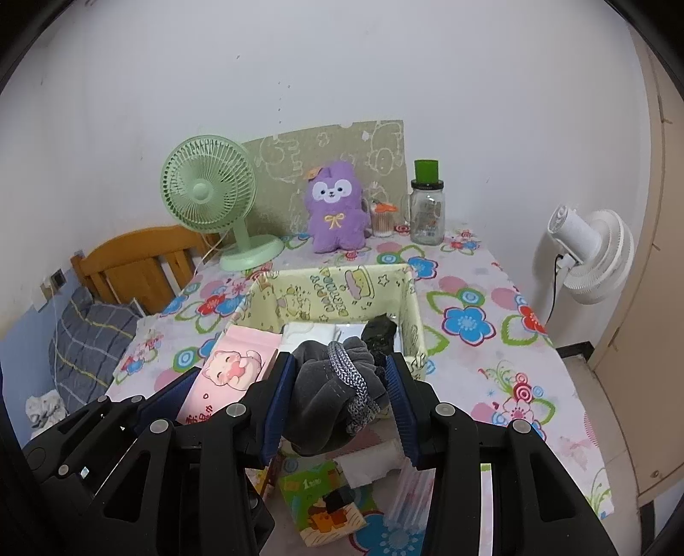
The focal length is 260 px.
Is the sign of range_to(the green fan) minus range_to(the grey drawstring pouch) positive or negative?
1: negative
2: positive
2
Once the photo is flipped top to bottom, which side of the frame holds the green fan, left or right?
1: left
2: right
1
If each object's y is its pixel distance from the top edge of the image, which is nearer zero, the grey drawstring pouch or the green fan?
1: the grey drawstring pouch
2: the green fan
2
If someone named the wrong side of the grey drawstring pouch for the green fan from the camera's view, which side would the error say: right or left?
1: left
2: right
2
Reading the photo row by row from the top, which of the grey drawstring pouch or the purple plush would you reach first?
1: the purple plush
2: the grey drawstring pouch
1
